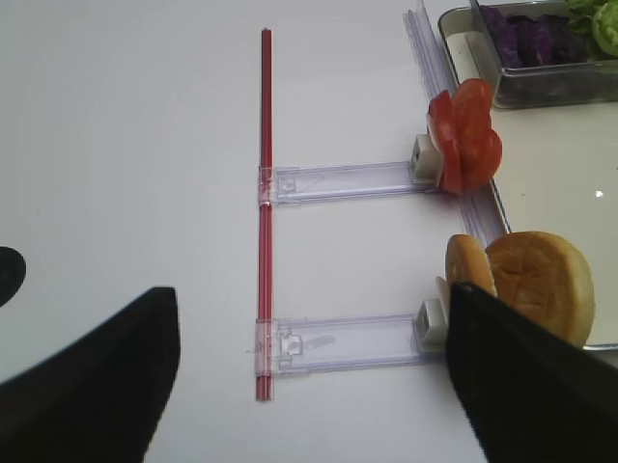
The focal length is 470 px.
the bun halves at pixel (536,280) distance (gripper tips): 214 mm.
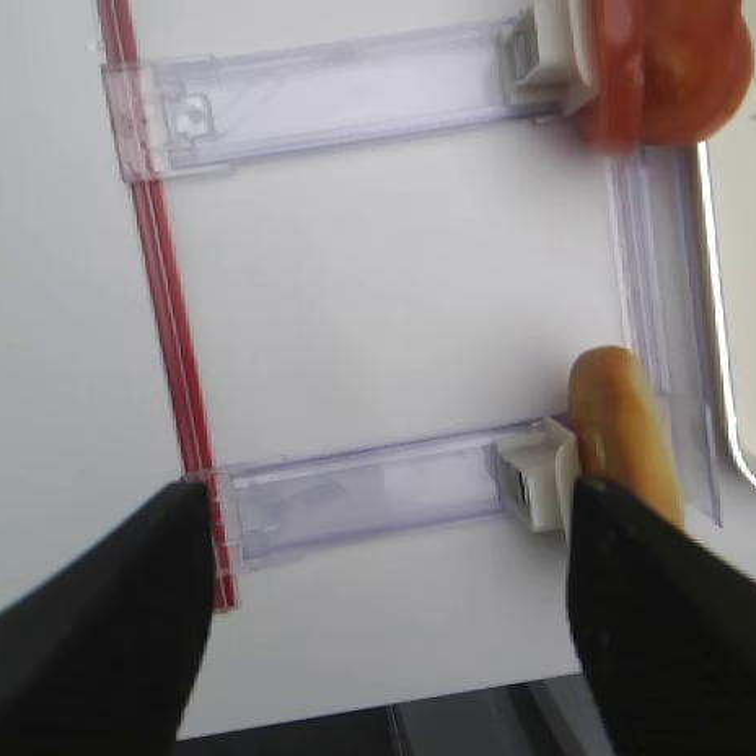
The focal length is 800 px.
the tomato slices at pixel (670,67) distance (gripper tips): 180 mm.
